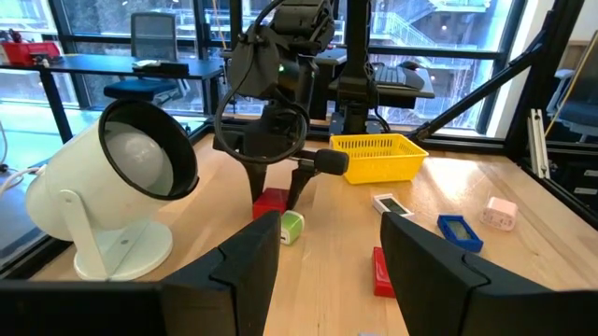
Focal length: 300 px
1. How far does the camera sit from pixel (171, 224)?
16.5 inches.
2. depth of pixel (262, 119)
15.0 inches.
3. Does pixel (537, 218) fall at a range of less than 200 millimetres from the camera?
No.
